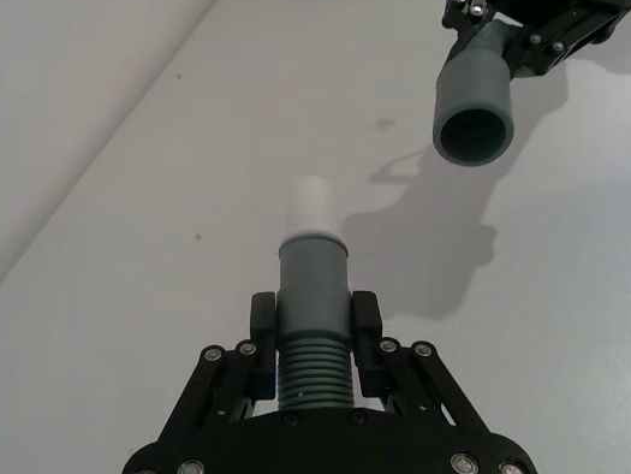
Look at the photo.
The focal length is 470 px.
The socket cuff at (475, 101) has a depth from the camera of 18 cm.
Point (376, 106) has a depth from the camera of 45 cm.
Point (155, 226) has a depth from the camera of 41 cm.
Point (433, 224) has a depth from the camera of 34 cm.
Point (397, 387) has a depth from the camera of 13 cm.
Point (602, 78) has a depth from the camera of 41 cm.
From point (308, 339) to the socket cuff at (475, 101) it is 11 cm.
